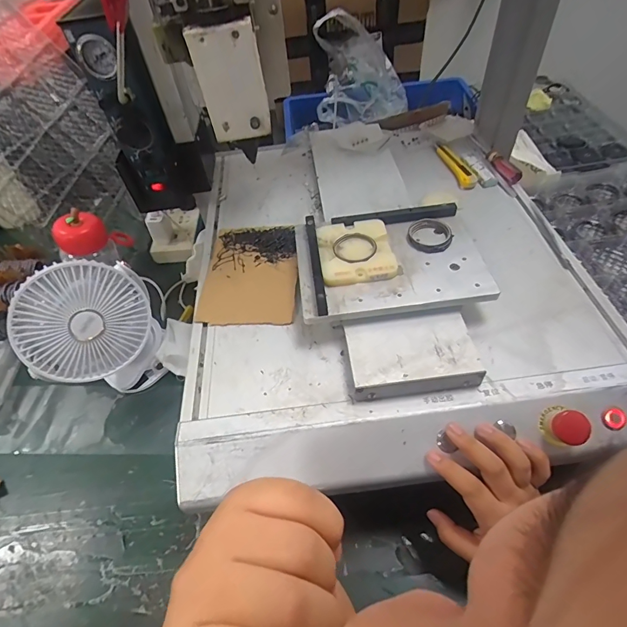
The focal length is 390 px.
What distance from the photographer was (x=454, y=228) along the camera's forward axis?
1.466 ft

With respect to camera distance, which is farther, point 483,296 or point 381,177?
point 381,177

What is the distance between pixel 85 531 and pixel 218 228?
0.41m

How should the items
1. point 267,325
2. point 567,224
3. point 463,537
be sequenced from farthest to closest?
point 567,224, point 267,325, point 463,537

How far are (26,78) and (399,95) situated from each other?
2.291 feet

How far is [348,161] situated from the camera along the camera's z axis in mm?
586

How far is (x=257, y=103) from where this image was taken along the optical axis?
361 millimetres

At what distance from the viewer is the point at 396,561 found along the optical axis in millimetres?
405

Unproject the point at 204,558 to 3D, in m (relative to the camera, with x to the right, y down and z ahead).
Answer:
(-0.041, 0.093, 0.148)

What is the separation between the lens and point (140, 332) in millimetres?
516

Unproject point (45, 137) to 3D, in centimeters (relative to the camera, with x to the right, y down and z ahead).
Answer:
(-44.4, -29.0, 65.9)

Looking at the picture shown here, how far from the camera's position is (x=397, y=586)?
0.39 metres

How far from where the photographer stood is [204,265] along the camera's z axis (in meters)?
0.51

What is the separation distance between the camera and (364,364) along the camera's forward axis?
0.36m

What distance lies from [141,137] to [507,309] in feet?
1.64

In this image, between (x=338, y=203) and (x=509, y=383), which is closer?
(x=509, y=383)

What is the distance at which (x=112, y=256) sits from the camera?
0.61 metres

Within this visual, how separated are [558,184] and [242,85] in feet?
1.72

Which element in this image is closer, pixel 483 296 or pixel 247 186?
pixel 483 296

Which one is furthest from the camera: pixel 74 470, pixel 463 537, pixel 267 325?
pixel 74 470

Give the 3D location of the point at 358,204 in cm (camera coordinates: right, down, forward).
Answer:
(6.0, -14.5, 52.6)

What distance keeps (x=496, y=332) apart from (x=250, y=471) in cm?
27.5

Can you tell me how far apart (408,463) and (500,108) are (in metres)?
0.54
